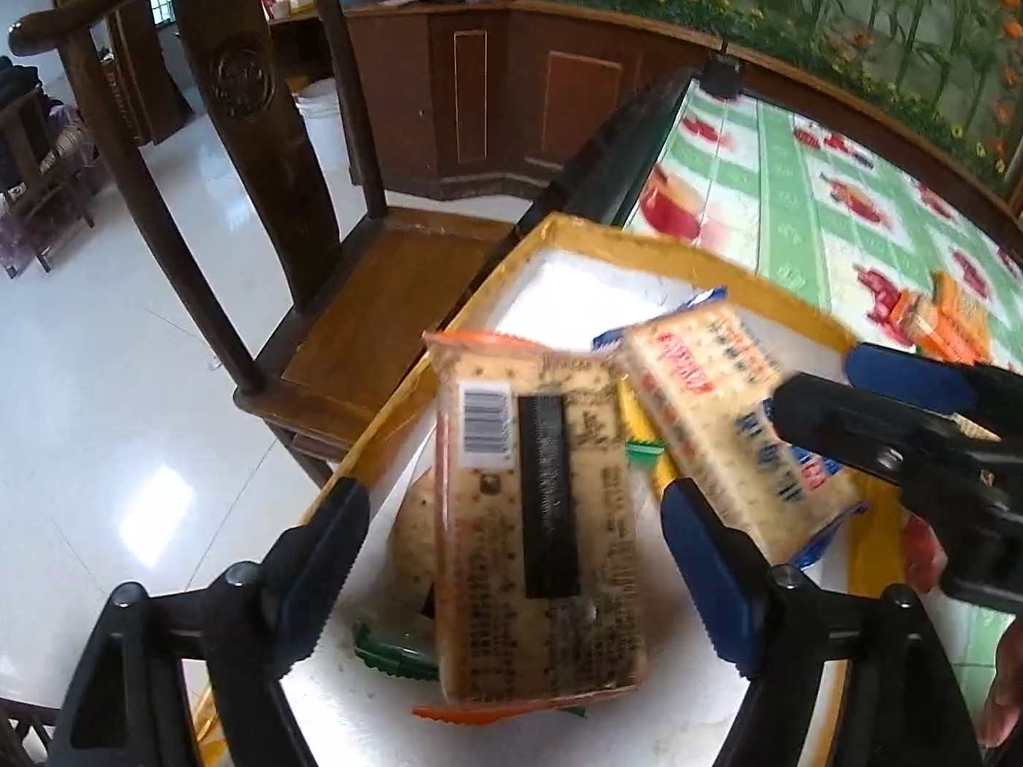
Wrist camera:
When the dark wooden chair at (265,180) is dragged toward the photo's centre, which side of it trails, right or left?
left

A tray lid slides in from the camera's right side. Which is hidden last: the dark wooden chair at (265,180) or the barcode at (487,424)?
the dark wooden chair

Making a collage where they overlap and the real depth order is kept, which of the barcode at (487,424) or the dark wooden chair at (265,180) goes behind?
the dark wooden chair

